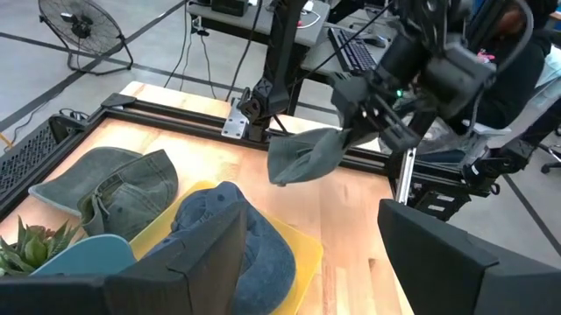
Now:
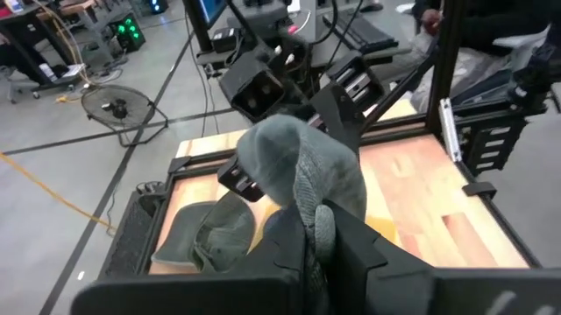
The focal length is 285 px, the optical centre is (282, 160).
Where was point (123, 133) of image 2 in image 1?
[75, 54]
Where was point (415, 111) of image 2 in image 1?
[379, 149]
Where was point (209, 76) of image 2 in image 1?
[193, 31]
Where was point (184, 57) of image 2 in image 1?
[179, 9]
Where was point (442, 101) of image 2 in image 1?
[409, 149]
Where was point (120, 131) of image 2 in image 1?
[73, 51]
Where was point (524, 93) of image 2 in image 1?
[477, 172]
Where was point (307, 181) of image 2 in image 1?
moved
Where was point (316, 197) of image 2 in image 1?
moved
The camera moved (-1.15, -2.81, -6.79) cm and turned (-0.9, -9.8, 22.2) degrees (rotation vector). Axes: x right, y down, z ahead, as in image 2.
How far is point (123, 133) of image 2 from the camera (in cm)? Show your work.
In image 1: (75, 54)
Lens distortion: small
Corrected for the turn = (75, 54) rotated by (0.9, 9.8, -22.2) degrees = (118, 129)
Shift in x = 118 − 123 = -5 px, too small to triangulate
Depth by eye ≈ 287.0 cm
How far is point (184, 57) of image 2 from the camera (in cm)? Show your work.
In image 1: (179, 9)
Lens distortion: small
Corrected for the turn = (179, 9) rotated by (0.9, 9.8, -22.2) degrees = (183, 51)
Shift in y = 51 − 57 = -6 px, too small to triangulate
Depth by eye ≈ 416.9 cm
